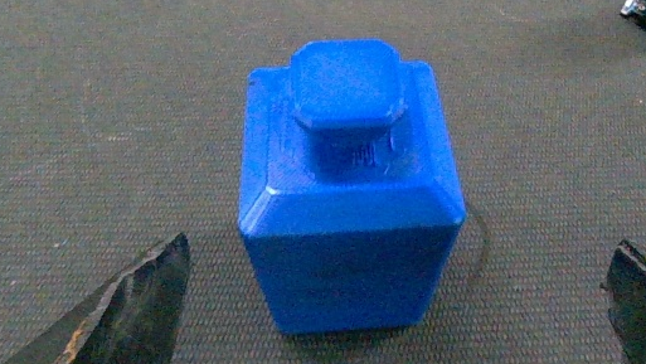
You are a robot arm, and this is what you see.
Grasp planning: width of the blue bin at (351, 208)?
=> 4.4 cm
